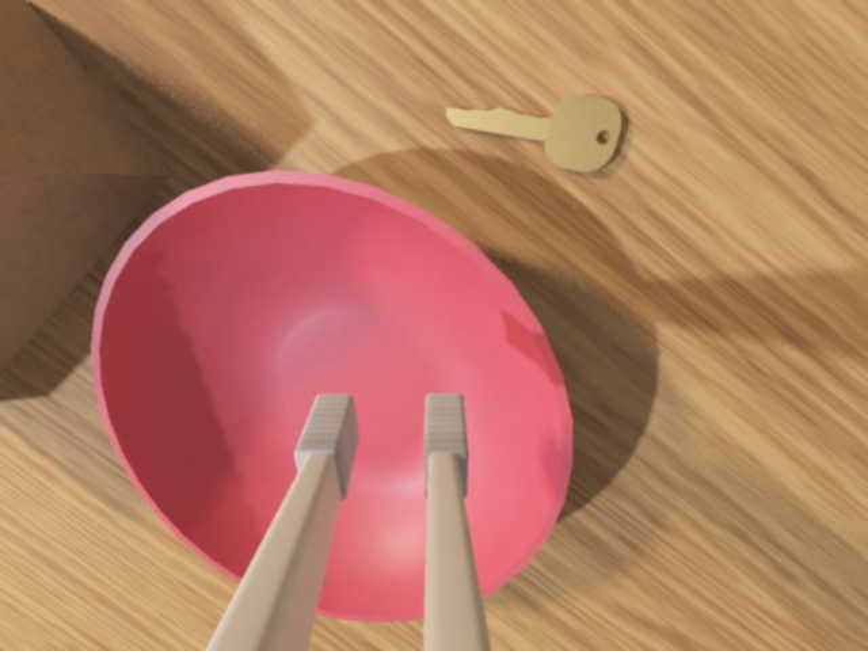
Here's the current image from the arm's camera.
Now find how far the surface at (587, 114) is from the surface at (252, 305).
13 cm
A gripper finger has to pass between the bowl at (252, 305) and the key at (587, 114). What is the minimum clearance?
4 cm
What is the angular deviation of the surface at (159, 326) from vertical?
35 deg
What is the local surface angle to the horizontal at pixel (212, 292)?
39 deg
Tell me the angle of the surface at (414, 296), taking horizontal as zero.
28 deg
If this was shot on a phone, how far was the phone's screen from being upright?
68 deg
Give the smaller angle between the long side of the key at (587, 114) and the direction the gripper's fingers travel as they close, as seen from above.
11 deg
